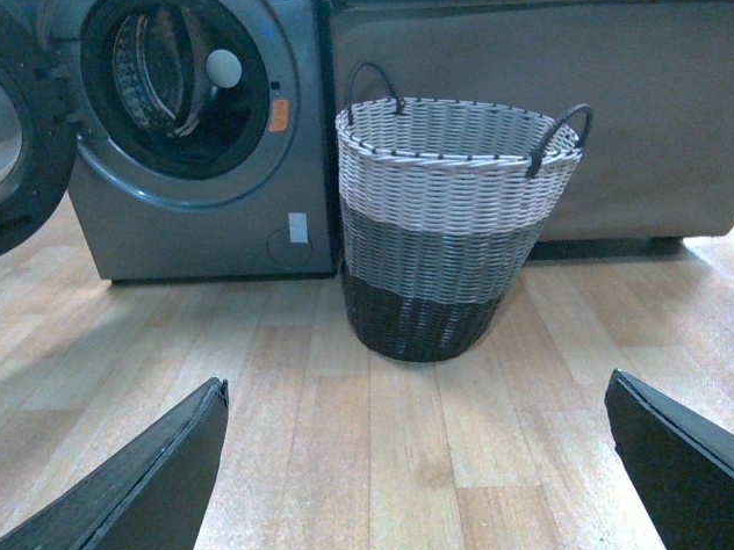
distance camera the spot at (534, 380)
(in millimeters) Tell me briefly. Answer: The camera sees the spot at (534, 380) at a depth of 845 millimeters.
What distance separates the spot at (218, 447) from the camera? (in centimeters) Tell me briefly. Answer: Relative to the camera, the spot at (218, 447) sits at a depth of 9.6 centimeters.
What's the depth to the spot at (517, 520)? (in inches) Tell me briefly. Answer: From the viewpoint of this photo, the spot at (517, 520) is 23.3 inches away.
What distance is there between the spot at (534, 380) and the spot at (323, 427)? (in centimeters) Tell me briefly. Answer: Between the spot at (534, 380) and the spot at (323, 427), the distance is 39.5 centimeters.
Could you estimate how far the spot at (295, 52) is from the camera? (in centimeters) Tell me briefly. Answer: The estimated depth of the spot at (295, 52) from the camera is 85.0 centimeters.
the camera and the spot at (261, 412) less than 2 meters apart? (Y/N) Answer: Y
